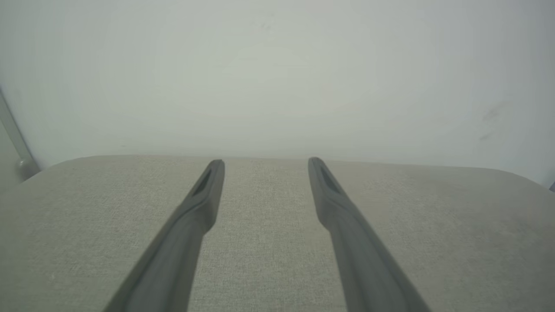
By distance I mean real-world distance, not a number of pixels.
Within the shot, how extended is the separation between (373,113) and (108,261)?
0.64 m

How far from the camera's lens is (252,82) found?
54.6 cm

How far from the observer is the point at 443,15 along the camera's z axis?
1.669ft

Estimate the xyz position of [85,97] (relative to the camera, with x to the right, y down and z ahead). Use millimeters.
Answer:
(-497, -129, 537)

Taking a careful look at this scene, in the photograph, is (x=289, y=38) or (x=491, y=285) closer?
(x=491, y=285)

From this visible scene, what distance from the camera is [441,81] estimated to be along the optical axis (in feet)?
1.91

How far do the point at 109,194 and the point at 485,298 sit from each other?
493mm

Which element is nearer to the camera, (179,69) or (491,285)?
(491,285)

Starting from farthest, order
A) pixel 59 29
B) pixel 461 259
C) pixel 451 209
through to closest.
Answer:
pixel 59 29 > pixel 451 209 > pixel 461 259

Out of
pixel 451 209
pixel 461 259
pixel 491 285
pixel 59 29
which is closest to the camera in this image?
pixel 491 285

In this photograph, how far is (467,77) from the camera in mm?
583

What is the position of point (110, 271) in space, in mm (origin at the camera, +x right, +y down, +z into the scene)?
(-168, 126, 208)

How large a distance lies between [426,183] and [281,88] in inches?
15.31

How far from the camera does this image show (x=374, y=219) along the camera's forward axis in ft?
0.99

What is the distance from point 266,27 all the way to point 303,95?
187 millimetres

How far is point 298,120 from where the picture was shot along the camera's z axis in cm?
60.1

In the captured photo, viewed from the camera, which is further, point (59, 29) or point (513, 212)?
point (59, 29)

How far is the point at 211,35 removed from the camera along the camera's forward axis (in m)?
0.49

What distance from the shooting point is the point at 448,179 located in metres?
0.43

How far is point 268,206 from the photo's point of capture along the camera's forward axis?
31.1 centimetres

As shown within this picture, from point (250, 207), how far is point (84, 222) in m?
0.21

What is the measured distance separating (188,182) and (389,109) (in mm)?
562

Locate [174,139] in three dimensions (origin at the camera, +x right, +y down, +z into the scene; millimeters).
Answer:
(-291, -23, 605)
